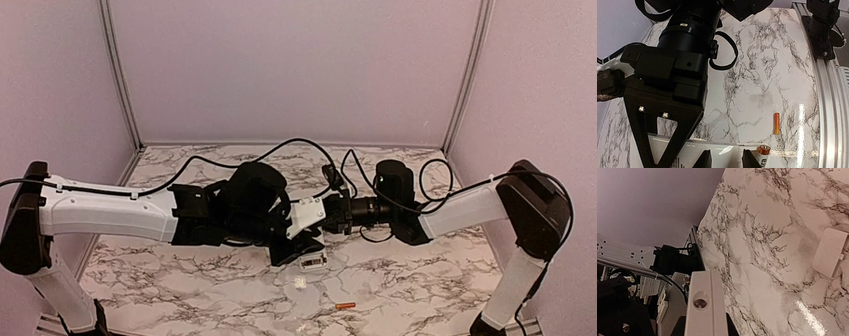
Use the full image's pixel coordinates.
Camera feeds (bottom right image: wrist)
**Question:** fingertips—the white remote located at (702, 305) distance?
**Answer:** 1.8 cm

